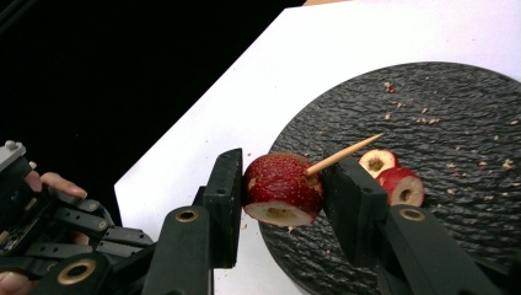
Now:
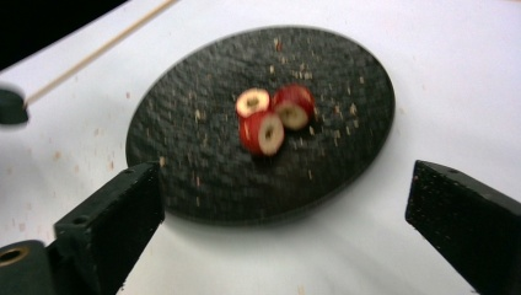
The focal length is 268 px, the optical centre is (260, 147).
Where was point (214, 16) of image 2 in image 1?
[314, 61]
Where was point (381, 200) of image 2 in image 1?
out of view
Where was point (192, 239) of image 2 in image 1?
out of view
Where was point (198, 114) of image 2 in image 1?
hidden
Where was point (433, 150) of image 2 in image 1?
out of view
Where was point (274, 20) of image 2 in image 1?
[379, 53]
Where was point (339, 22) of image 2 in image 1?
[463, 41]
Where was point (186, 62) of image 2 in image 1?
[297, 120]
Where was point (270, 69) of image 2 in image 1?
[386, 117]
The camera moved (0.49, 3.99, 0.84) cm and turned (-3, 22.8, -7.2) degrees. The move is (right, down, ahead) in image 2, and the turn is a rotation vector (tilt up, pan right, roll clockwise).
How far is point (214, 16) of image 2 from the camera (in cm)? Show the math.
Match in image 1: (314, 61)
Lens distortion: small
With the camera's turn undone = (314, 61) rotated by (3, -22.8, 7.2) degrees = (218, 47)
Shift in y = 47 - 16 = 31 px
Pixels from centre = 47 - 147 = -100 px
Depth = (focal length × move down - pixels from centre × move ahead) / shift = (268 × 3.99 - (-100) × 0.84) / 31 = (1069.32 - (-84)) / 31 = 1153.32 / 31 = 37.2 cm
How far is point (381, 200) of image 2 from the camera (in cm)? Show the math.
Match in image 1: out of view, so can't triangulate
Depth by eye ≈ 16.4 cm
